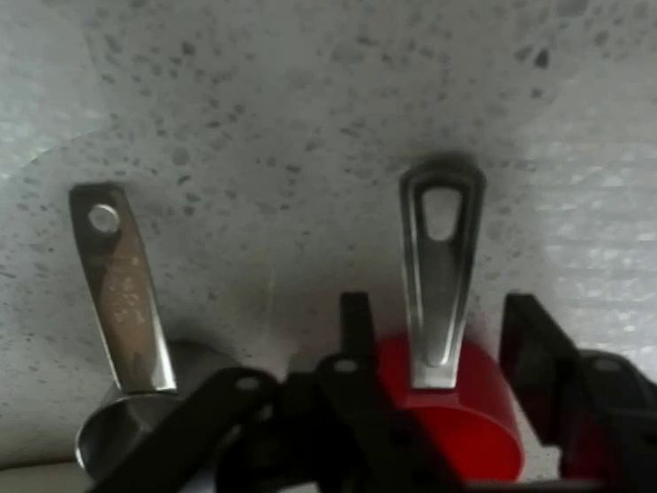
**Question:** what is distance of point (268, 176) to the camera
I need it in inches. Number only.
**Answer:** 6.2

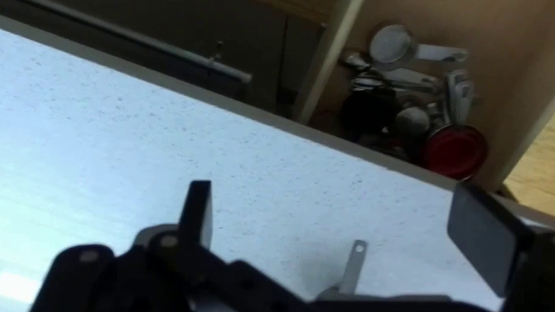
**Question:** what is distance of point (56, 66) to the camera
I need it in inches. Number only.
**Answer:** 17.1

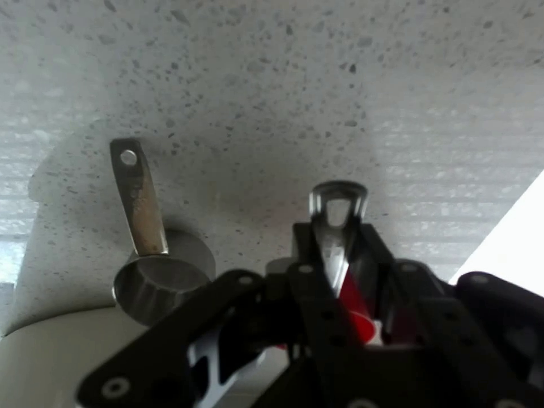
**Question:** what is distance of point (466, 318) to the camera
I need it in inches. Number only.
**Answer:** 3.9

